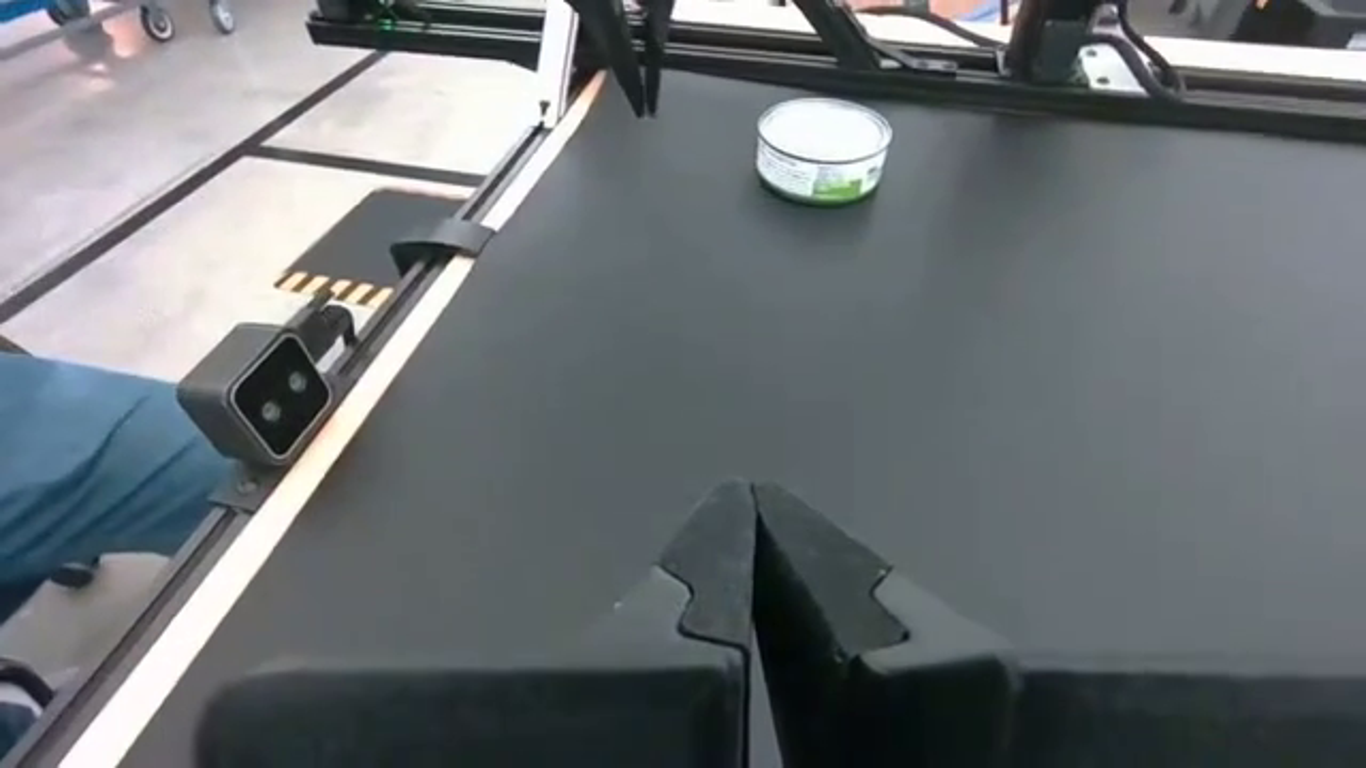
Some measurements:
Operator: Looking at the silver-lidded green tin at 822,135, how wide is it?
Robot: About 3.2 inches.
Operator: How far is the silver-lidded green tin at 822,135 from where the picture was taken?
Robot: About 17.7 inches.
